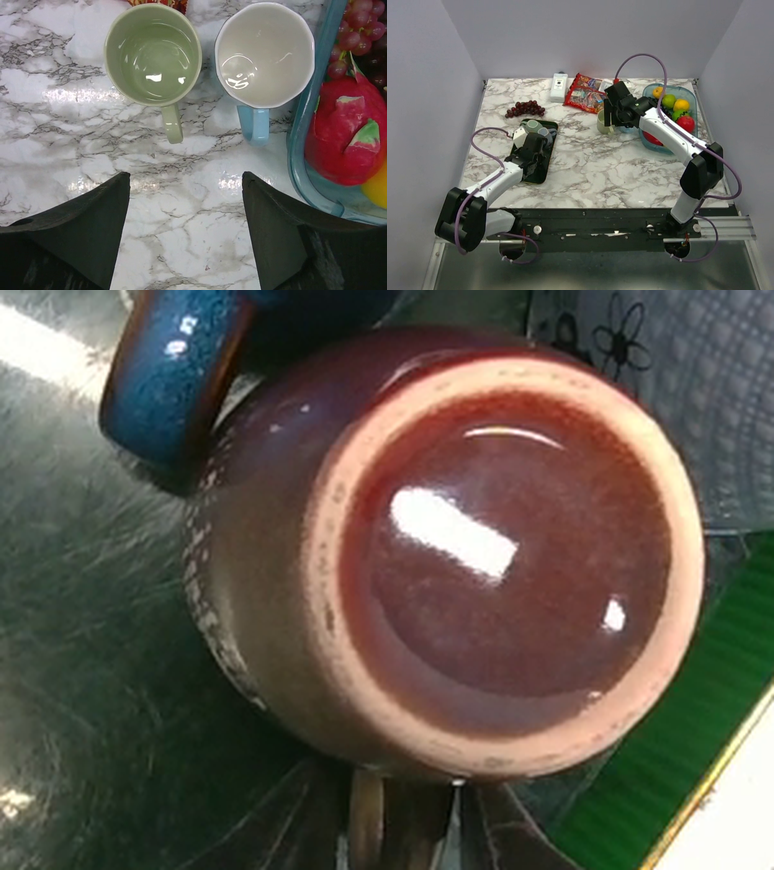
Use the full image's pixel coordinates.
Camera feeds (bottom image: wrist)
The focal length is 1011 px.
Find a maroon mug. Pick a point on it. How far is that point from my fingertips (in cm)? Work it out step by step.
Where the fingertips would meet: at (395, 790), depth ≈ 14.9 cm
Maroon mug: at (472, 561), depth ≈ 10.3 cm
Forward = object depth − fingertip depth = 10.3 − 14.9 = -4.6 cm
Right of the fingertips ≈ 1.0 cm
Down from the fingertips ≈ -2.9 cm
Distance = √(forward² + right² + down²) = √((-4.6)² + 1.0² + (-2.9)²) = 5.5 cm
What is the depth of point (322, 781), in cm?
13.7
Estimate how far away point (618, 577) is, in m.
0.105
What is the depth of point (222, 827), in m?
0.184
